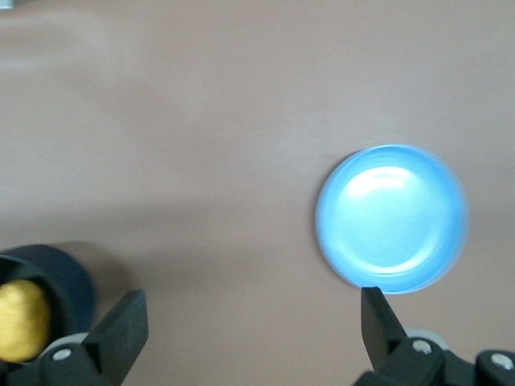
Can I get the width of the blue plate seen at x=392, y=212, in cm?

20.7

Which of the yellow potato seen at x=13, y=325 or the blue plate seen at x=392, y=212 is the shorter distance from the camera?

yellow potato

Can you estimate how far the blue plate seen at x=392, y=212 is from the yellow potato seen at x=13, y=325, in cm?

46.8

